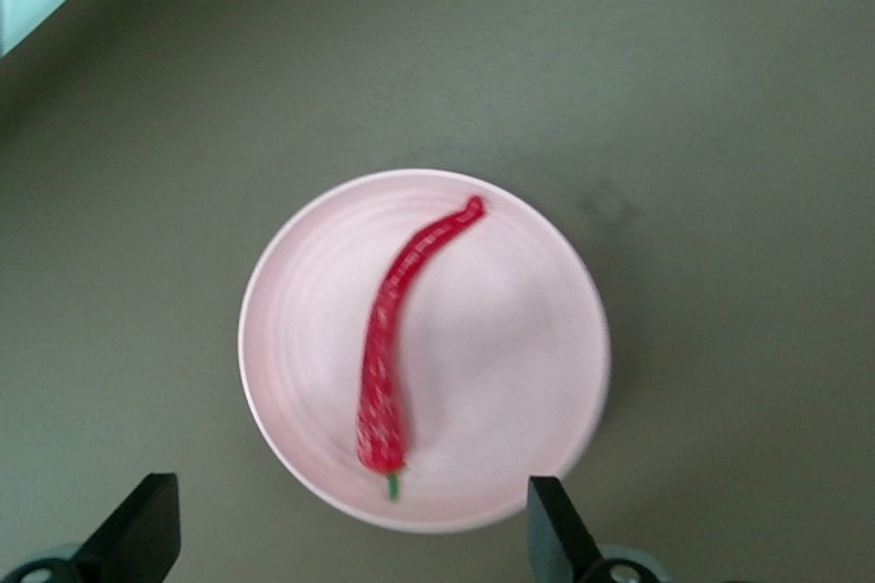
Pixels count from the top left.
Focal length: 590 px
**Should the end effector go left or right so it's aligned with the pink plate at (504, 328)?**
My answer: right.

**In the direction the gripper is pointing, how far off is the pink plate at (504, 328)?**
Roughly 16 centimetres.

